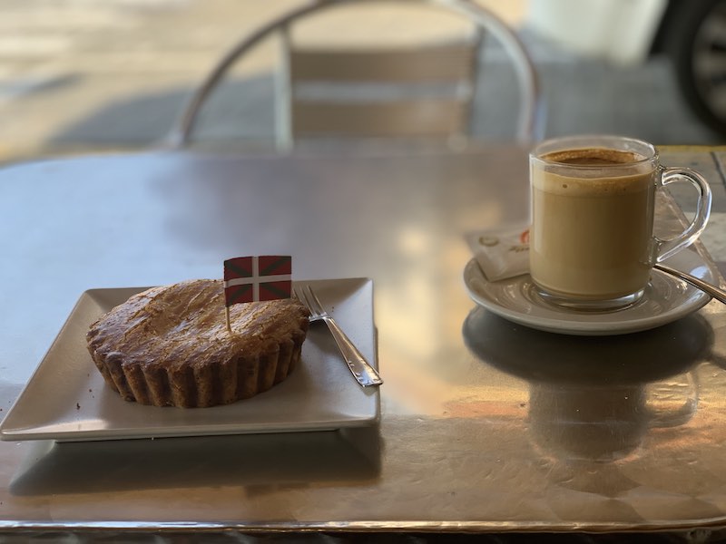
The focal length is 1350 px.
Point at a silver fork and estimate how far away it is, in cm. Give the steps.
Location: (339, 338)
Opposite edges: (298, 286), (375, 384)
Size in the image = sqrt((375 - 298)^2 + (384 - 286)^2) = 125 px
Real size: about 6.5 cm
Distance from the camera = focal length * real size / size in the image = 1350 * 6.5 / 125 = 70.2 cm
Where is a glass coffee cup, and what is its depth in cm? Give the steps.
Location: (602, 219)
Opposite edges: (571, 308), (629, 138)
Size in the image = sqrt((629 - 571)^2 + (308 - 138)^2) = 180 px
Real size: about 10.0 cm
Distance from the camera = focal length * real size / size in the image = 1350 * 10.0 / 180 = 75.0 cm
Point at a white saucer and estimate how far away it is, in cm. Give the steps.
Location: (594, 323)
Opposite edges: (475, 301), (709, 297)
Size in the image = sqrt((709 - 475)^2 + (301 - 297)^2) = 234 px
Real size: about 13.0 cm
Distance from the camera = focal length * real size / size in the image = 1350 * 13.0 / 234 = 75.0 cm
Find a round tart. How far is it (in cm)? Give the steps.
Location: (195, 344)
Opposite edges: (90, 350), (304, 339)
Size in the image = sqrt((304 - 90)^2 + (350 - 339)^2) = 214 px
Real size: about 10.7 cm
Distance from the camera = focal length * real size / size in the image = 1350 * 10.7 / 214 = 67.5 cm
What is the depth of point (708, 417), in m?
0.66
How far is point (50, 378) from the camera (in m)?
0.69
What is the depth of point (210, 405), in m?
0.66
